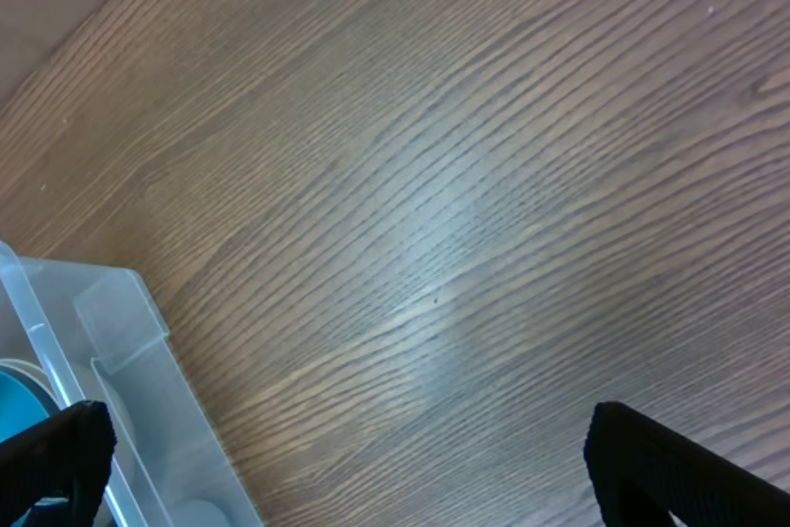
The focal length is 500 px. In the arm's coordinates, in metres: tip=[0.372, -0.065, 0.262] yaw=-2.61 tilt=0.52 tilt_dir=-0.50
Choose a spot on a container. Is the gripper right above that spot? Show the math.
Container: at (57, 313)
Spot straight below the gripper: (451, 301)
Offset right in the image ≈ -0.248 m
Offset up in the image ≈ -0.008 m
Image right, in the arm's axes = (cos(yaw), sin(yaw)) = (cos(-2.61), sin(-2.61)) = (-0.862, -0.507)
Image up, in the arm's axes = (-sin(yaw), cos(yaw)) = (0.507, -0.862)
Move = offset right * image right + offset up * image up = -0.248 * (-0.862, -0.507) + (-0.008) * (0.507, -0.862) = (0.210, 0.133) m
New position = tip + move = (0.372, -0.065) + (0.210, 0.133) = (0.582, 0.068) m
Distance to move = sqrt(0.210^2 + 0.133^2) = 0.249 m
Lined up (within 0.02 m)? 0.249 >= 0.02, so no
